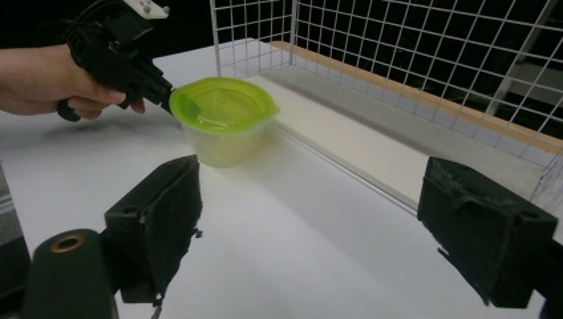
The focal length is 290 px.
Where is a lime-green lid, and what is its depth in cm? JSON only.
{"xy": [222, 105], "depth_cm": 35.2}
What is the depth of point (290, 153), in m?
0.341
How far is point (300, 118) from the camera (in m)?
0.377
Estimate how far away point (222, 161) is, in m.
0.311
